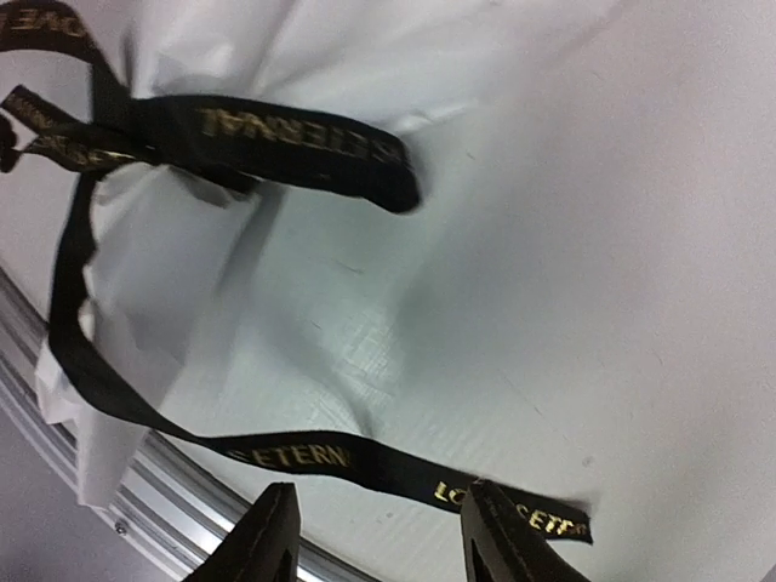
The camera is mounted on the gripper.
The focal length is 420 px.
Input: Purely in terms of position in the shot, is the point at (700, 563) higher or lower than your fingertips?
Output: Lower
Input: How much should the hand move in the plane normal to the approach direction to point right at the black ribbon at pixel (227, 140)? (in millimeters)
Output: left 52 and up 76
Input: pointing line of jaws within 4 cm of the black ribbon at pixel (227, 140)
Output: Nope
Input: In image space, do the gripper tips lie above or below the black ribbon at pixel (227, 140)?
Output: Below
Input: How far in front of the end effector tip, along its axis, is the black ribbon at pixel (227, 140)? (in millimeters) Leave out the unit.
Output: 73
